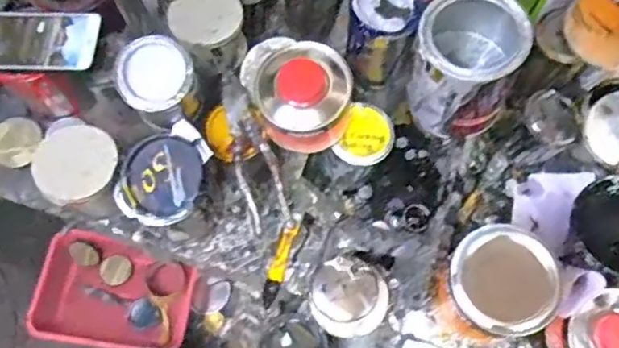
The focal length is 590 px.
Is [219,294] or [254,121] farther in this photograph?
[219,294]

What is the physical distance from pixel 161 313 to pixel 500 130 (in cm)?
81.8

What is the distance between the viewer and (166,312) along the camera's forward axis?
1235 millimetres

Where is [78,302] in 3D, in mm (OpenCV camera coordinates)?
(-493, 275, 1250)

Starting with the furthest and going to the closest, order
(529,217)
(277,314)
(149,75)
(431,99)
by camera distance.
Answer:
(277,314) → (529,217) → (431,99) → (149,75)

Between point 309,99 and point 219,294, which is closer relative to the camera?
point 309,99

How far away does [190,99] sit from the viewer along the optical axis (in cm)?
60.7

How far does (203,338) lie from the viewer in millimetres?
1236

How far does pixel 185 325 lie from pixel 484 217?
0.738 metres

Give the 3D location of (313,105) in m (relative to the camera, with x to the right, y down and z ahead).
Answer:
(0.005, -0.073, 0.618)

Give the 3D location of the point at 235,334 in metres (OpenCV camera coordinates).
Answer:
(-0.157, 0.343, 1.249)

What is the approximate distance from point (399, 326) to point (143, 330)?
28.52 inches

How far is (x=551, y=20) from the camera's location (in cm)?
70.4

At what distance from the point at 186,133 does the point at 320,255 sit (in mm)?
221

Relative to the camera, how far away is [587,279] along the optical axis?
26.04 inches

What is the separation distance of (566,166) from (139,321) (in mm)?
896

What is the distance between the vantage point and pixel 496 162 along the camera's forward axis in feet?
2.448

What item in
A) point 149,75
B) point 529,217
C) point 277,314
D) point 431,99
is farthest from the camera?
point 277,314

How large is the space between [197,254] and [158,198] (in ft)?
0.408

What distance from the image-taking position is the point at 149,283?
49.52 inches

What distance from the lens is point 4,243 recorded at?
5.249 feet

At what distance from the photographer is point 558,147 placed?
0.691m

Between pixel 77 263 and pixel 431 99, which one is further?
pixel 77 263
